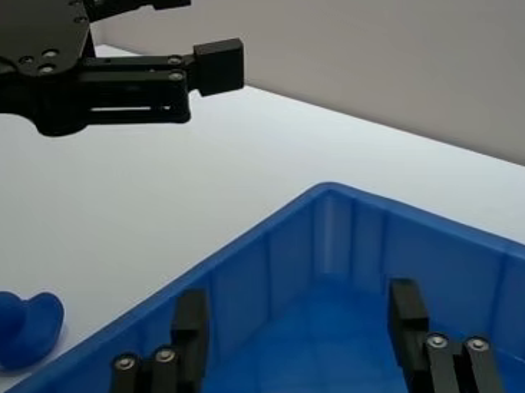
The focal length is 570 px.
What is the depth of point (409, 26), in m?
0.593
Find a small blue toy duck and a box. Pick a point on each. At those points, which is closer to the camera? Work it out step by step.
Small blue toy duck: at (16, 324), depth ~ 33.9 cm
Box: at (327, 204), depth ~ 38.0 cm
Depths: 33.9 < 38.0
Answer: small blue toy duck
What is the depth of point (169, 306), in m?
0.291
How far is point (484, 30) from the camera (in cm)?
54.5
